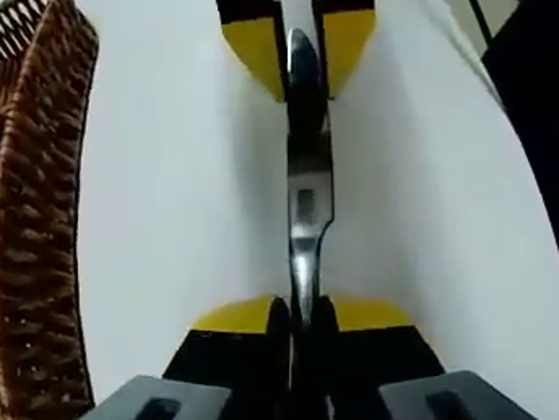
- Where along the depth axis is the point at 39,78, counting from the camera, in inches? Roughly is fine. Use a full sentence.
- The depth of the point at 39,78 is 5 in.
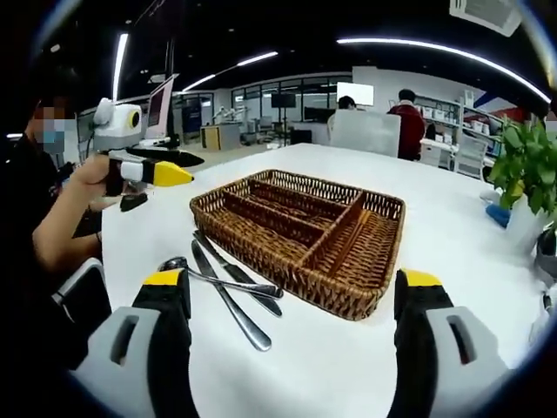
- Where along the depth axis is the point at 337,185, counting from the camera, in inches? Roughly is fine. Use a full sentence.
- The depth of the point at 337,185 is 16 in.
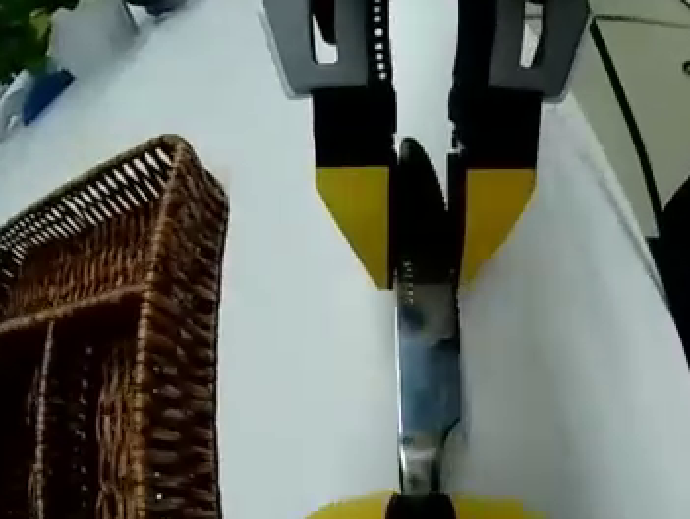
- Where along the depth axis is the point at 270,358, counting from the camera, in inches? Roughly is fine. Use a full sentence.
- The depth of the point at 270,358 is 7 in.
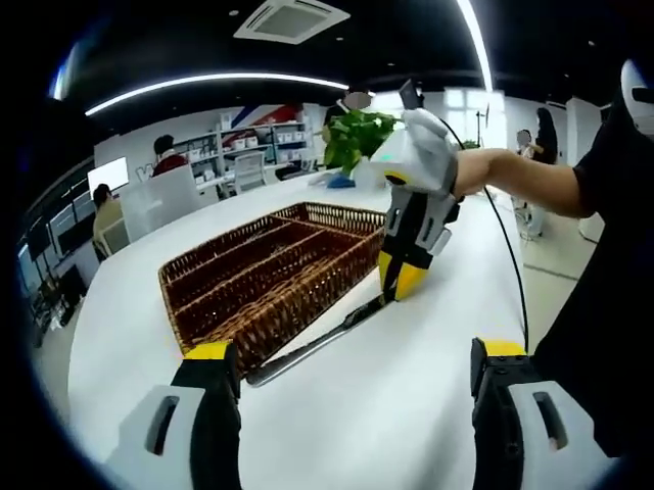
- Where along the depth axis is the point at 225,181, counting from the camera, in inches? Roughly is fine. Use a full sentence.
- The depth of the point at 225,181 is 95 in.
